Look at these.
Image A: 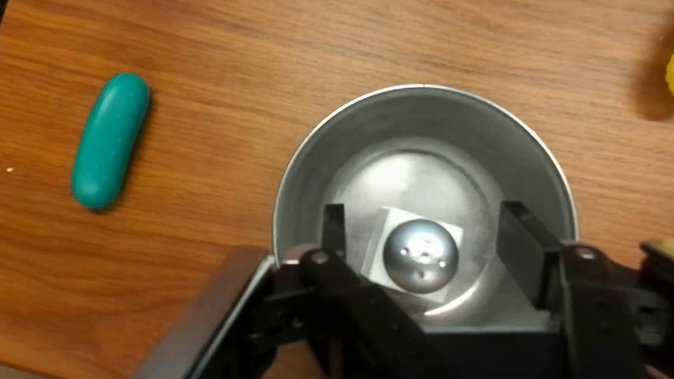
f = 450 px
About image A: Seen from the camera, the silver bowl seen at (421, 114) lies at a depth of 20.4 centimetres.
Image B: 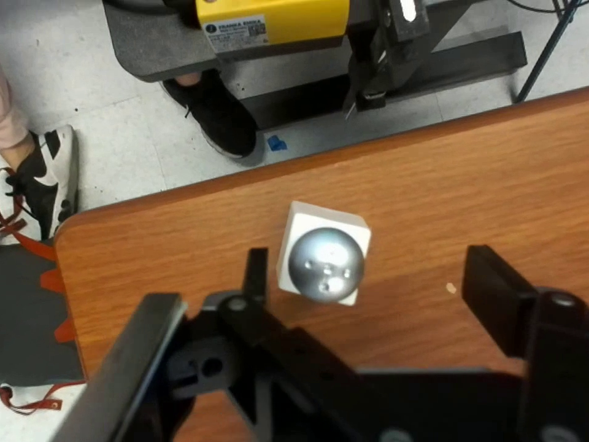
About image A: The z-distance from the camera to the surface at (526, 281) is 14.5 centimetres.
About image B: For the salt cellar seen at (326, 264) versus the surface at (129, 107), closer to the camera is the salt cellar seen at (326, 264).
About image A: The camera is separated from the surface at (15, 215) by 25.2 centimetres.
